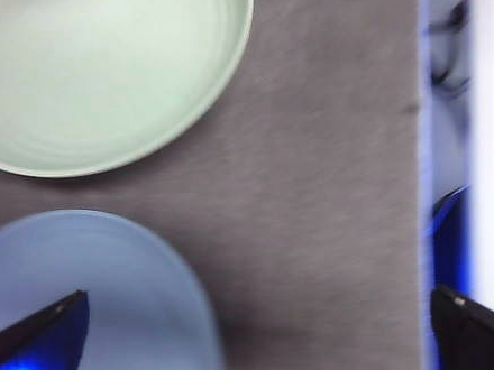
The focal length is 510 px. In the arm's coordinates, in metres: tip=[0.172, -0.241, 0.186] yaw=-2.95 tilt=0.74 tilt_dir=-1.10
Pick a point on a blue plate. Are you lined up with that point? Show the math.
Blue plate: at (135, 314)
Going straight down, the gripper lands at: (335, 349)
Offset right in the picture ≈ -0.122 m
Offset up in the picture ≈ 0.023 m
Picture right, in the arm's axes = (cos(yaw), sin(yaw)) = (cos(-2.95), sin(-2.95)) = (-0.982, -0.190)
Picture up, in the arm's axes = (-sin(yaw), cos(yaw)) = (0.190, -0.982)
Move = offset right × picture right + offset up × picture up = -0.122 × (-0.982, -0.190) + 0.023 × (0.190, -0.982) = (0.124, 0.001) m
New position = tip + move = (0.172, -0.241) + (0.124, 0.001) = (0.296, -0.240) m
Distance to move = √(0.124² + 0.001²) = 0.124 m
Lined up (within 0.02 m)? 0.124 ≥ 0.02, so no
